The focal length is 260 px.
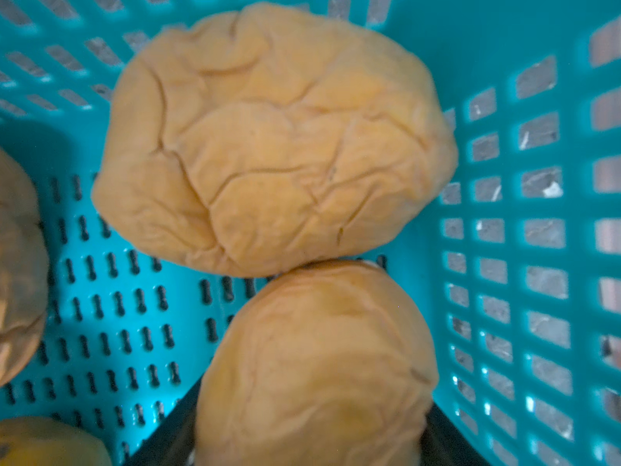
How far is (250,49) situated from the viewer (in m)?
0.053

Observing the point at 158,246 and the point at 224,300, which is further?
the point at 224,300

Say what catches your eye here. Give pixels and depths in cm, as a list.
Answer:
- bigger potato (275, 141): 5.3 cm

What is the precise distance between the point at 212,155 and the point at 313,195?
2.2cm

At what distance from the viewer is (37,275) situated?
0.092 meters

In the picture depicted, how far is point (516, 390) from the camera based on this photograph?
0.072 metres

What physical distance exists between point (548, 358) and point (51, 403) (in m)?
0.172

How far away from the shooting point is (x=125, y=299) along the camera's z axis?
0.335ft

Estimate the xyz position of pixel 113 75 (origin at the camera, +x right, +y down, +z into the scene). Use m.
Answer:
(-0.061, -0.045, 0.081)

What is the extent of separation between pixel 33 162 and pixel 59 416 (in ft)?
0.309

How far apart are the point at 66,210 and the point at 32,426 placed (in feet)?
0.239

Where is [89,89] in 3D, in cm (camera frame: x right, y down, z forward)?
(-7.1, -4.3, 8.4)

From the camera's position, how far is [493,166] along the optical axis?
6.7 centimetres

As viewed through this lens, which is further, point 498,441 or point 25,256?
point 25,256

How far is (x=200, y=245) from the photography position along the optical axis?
62 millimetres

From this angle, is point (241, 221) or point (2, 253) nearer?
point (241, 221)

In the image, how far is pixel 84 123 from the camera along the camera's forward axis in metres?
0.095

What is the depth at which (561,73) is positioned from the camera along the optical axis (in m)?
0.051
